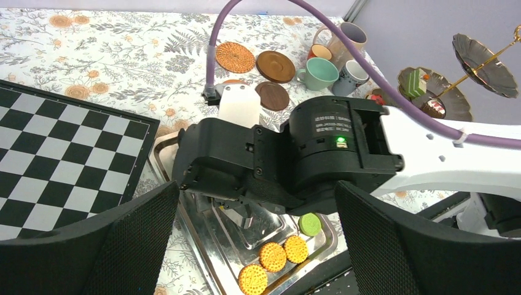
If the green disc were picked up and set down at the black-and-white chessboard at (77,144), it would have traveled across the image to the left.
Toward the black-and-white chessboard at (77,144), the green disc must move in the image in this vertical direction: up.
Carrying the rectangular steel tray at (227,245) to the black-and-white chessboard at (77,144) means a horizontal move to the left in the frame.
